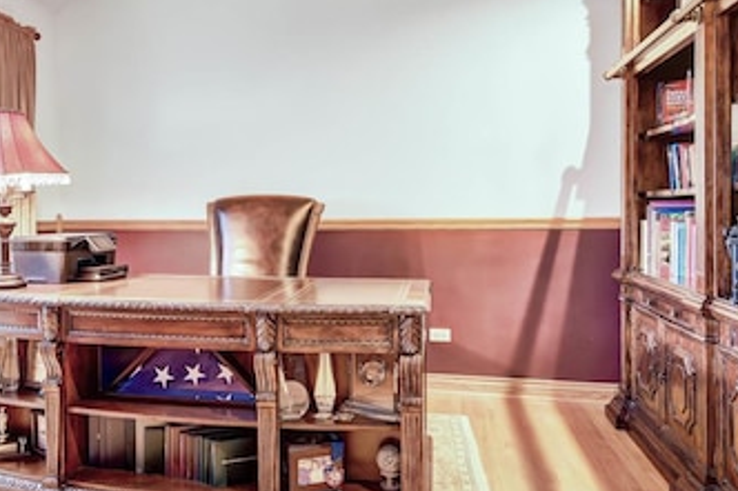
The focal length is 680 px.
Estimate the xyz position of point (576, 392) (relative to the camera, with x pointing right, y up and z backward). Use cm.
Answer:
(105, -75, -391)

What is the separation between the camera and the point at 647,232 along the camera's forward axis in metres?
3.25

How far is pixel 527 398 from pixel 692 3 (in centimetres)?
221

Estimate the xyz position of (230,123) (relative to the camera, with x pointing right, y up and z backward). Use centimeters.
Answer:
(-85, 74, -403)

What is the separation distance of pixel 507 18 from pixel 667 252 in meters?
1.54

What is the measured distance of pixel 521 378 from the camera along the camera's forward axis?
394 centimetres

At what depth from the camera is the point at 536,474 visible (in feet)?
9.43

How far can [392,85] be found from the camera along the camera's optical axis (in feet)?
12.8

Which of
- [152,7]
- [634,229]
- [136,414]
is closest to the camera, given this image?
[136,414]

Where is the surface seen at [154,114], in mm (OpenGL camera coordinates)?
(-1347, 822, -4083)

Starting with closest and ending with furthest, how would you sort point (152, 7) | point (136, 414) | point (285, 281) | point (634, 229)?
point (136, 414) → point (285, 281) → point (634, 229) → point (152, 7)

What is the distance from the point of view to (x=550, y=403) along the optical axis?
3852 millimetres

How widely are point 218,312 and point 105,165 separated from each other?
2.51 metres

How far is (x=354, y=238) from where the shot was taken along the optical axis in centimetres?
396

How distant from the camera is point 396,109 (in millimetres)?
3898

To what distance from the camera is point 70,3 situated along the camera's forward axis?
4065mm

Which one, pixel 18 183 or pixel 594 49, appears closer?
pixel 18 183

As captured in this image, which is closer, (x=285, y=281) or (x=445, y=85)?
(x=285, y=281)

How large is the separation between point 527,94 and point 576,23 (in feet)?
1.45

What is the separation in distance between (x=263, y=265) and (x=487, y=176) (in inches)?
56.6

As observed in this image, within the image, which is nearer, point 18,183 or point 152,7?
point 18,183

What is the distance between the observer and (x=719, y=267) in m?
2.43

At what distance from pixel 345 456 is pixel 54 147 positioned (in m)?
2.93
